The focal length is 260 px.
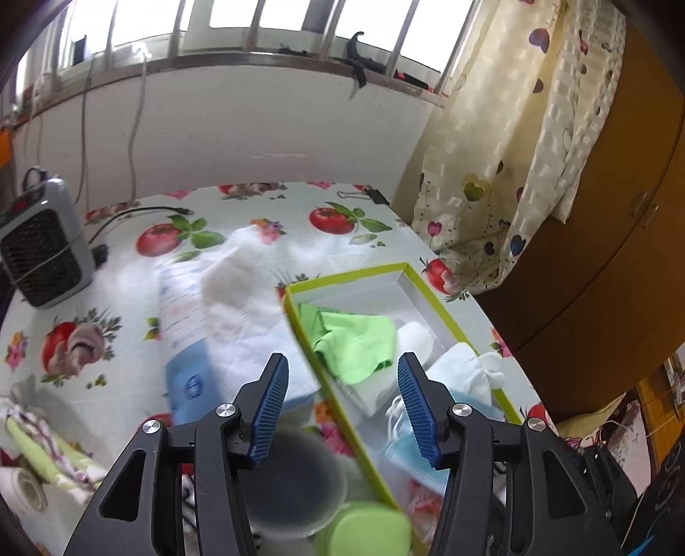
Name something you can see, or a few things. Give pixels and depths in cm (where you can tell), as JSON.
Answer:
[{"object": "blue tissue pack", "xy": [193, 381], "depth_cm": 12.3}, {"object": "white cloth", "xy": [244, 308], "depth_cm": 17.0}, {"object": "grey heater", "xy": [41, 252]}, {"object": "wooden cabinet", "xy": [600, 240]}]

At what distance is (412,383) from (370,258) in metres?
0.263

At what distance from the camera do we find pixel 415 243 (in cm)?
39.2

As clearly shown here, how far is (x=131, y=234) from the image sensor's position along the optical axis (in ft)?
0.865

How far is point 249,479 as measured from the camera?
4.24 inches

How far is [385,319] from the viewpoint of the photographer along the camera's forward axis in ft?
0.836

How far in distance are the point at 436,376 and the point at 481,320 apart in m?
0.146

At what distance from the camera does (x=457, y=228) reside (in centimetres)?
64.2

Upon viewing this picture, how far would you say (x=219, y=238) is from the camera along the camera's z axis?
29.9cm

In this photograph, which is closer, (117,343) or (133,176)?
(117,343)

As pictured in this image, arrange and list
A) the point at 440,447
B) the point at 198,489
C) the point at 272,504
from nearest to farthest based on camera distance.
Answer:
1. the point at 198,489
2. the point at 440,447
3. the point at 272,504

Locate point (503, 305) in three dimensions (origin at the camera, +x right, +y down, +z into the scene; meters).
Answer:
(0.637, 0.057, 0.898)

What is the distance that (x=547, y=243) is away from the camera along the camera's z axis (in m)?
0.694

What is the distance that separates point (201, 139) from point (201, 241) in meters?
0.255

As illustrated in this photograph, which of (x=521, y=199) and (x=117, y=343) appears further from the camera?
(x=521, y=199)

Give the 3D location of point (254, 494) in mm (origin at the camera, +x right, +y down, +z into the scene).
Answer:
(-46, 107, 103)

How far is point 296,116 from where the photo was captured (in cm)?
41.7

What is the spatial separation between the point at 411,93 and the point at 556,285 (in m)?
0.757
